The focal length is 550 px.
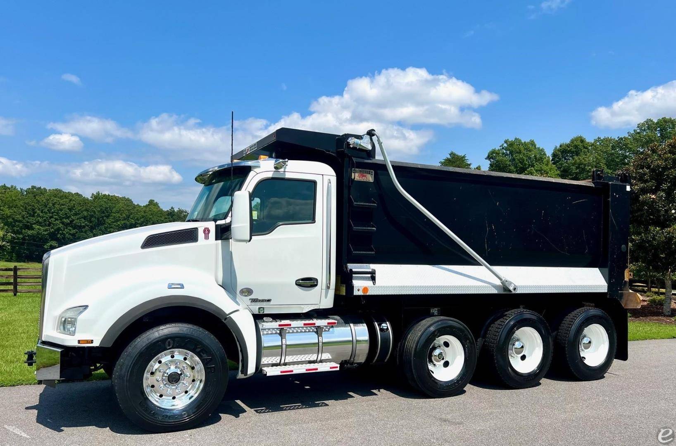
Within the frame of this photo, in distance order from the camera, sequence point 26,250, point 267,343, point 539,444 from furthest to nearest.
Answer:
point 26,250 > point 267,343 > point 539,444

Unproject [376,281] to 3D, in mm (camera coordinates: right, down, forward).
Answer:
(479, 725, 6797)

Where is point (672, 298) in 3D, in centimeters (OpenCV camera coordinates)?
(1454, 328, 2383)

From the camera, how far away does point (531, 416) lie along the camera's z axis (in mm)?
6176

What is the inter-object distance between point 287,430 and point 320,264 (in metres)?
1.97

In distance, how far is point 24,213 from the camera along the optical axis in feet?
260

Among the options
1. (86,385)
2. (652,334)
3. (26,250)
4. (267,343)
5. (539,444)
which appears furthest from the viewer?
(26,250)

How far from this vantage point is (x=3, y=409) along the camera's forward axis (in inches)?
240

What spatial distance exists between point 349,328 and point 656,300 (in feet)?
65.6

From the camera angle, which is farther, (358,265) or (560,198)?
(560,198)

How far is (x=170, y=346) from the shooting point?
5555 millimetres

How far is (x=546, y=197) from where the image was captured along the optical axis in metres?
8.32

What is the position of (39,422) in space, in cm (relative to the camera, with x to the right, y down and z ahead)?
(-309, 206, 566)

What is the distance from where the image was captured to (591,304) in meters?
8.87

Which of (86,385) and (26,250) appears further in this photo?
(26,250)

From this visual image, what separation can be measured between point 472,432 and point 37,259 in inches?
3029

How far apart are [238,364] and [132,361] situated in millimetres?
1194

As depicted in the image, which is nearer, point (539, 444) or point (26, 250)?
point (539, 444)

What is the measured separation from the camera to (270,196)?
6.45 metres

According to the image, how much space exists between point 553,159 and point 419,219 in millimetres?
76213

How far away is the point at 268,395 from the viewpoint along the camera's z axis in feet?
23.1

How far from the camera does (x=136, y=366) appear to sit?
537cm

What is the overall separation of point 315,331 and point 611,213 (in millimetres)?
5354
